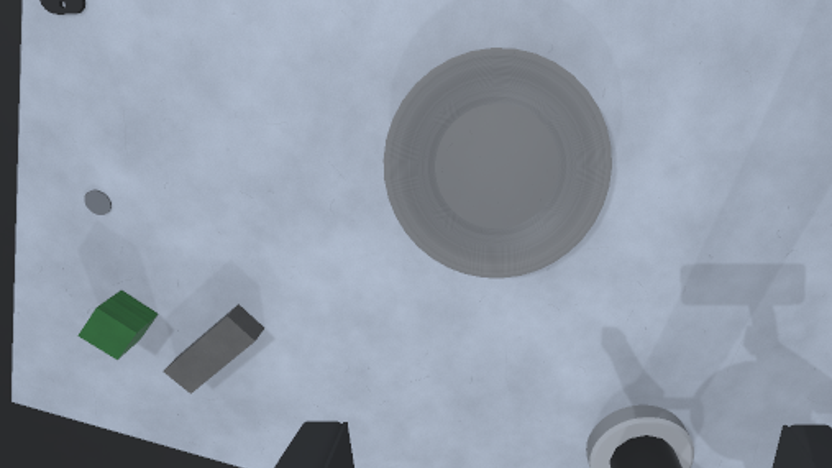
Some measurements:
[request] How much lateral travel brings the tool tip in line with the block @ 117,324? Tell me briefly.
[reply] 295 millimetres to the left, more or less.
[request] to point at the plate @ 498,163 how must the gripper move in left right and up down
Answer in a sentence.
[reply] You'd go 18 millimetres to the left and 1 millimetre up.
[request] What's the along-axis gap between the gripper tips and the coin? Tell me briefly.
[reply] 287 millimetres along the approach axis.
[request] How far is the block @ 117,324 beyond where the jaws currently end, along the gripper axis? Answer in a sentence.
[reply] That'd be 259 millimetres.
